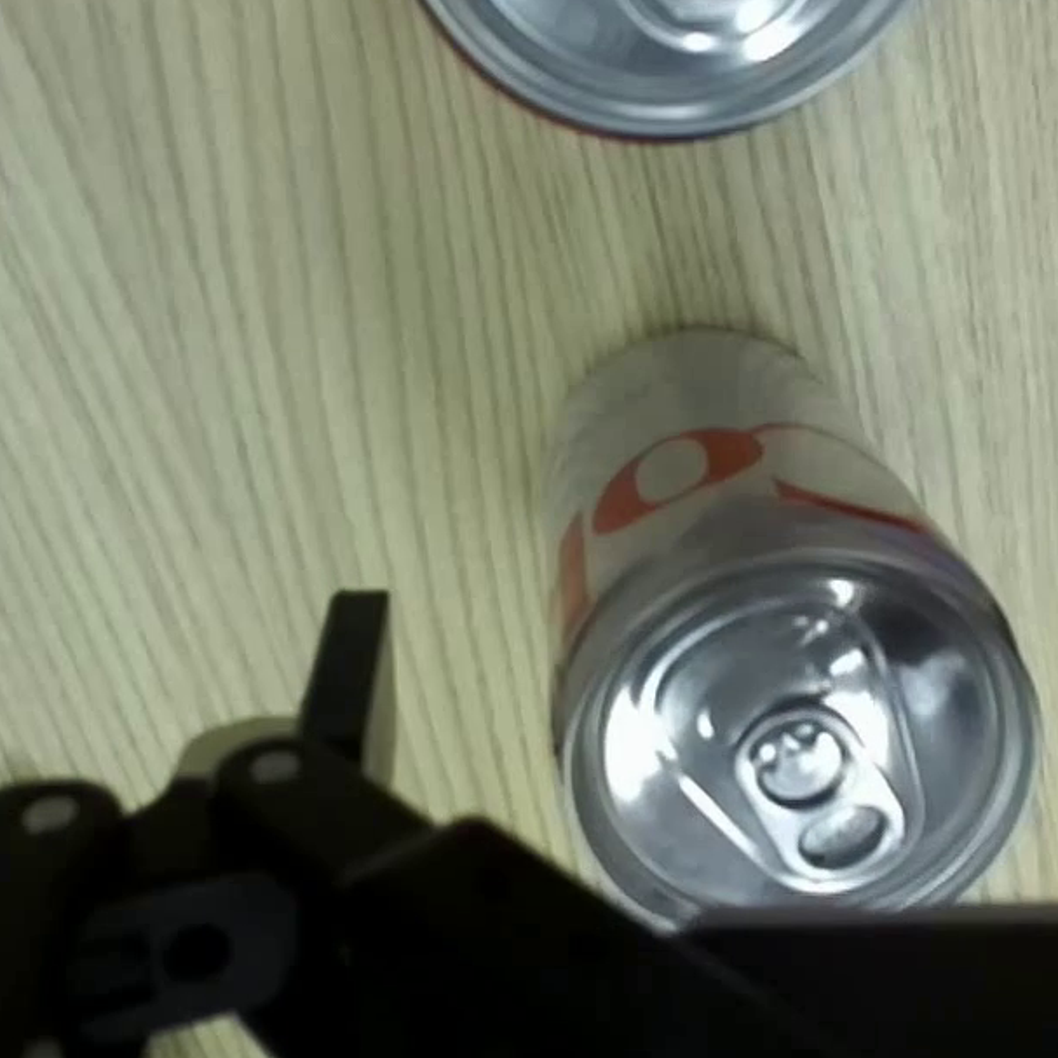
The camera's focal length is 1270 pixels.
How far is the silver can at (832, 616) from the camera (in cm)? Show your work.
Actual size ≈ 4.9 cm
Edges: (558, 637), (994, 604)
Size in the image = √((994 − 558)² + (637 − 604)²) = 437 px
Distance = focal length × actual size / size in the image = 1270 × 4.9 / 437 = 14.2 cm
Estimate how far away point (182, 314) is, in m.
0.236
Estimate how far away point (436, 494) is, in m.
0.247
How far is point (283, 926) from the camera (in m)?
0.107
